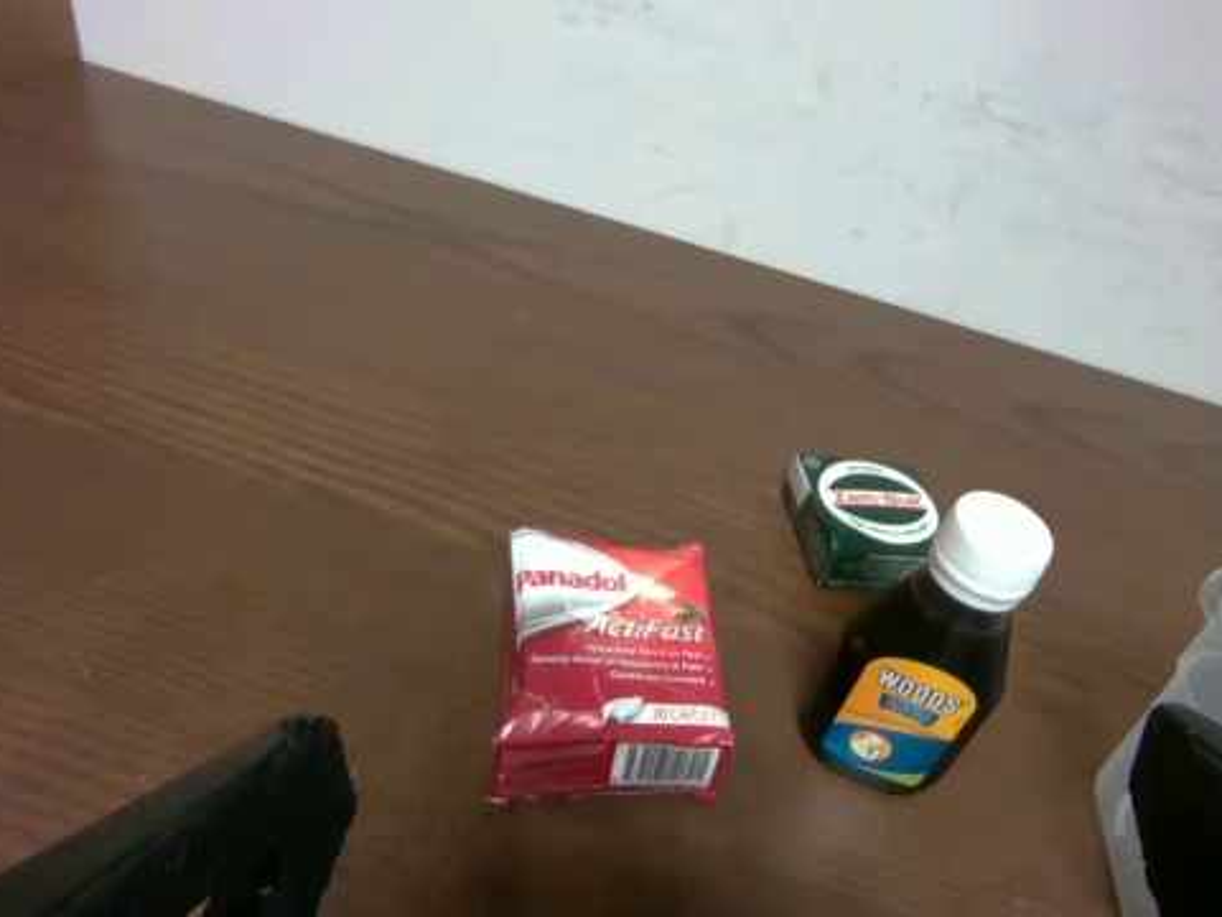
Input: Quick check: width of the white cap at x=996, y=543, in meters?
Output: 0.030
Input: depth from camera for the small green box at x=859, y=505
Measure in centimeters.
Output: 36.1
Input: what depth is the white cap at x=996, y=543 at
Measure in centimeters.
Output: 22.3
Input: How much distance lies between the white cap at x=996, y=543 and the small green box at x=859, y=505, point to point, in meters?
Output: 0.139
